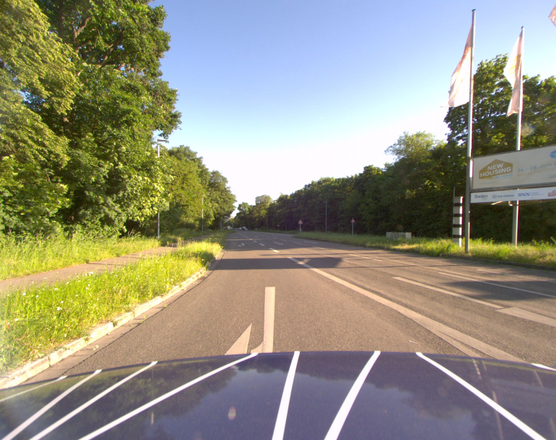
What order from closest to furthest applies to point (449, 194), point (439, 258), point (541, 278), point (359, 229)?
point (541, 278) → point (439, 258) → point (449, 194) → point (359, 229)

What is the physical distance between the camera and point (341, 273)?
334 inches

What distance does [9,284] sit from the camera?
23.4ft

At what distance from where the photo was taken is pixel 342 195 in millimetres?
63513

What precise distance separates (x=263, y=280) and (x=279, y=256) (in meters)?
6.29

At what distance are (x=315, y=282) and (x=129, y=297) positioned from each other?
4812 millimetres

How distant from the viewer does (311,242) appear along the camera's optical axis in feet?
85.0

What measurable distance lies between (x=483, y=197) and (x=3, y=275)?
1722cm

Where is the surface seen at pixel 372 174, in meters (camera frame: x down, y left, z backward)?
(-10.66, -22.74, -55.20)

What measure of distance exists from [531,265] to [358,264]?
19.8ft

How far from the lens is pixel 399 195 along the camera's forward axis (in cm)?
3348

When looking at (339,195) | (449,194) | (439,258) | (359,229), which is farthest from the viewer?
(339,195)

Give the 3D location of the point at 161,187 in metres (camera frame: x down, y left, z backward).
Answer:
(-2.25, 8.20, -18.08)

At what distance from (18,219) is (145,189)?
5.93 meters

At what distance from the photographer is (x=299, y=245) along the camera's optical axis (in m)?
21.4

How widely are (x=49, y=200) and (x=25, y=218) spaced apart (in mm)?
1280

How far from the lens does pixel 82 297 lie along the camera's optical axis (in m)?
4.57

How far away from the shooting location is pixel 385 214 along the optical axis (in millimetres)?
40473

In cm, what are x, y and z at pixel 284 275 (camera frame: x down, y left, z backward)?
(199, -29, -840)

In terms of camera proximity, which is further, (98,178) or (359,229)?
(359,229)

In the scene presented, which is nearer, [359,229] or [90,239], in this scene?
[90,239]

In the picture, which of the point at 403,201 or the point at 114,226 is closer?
the point at 114,226

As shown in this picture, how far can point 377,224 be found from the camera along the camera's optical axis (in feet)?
139
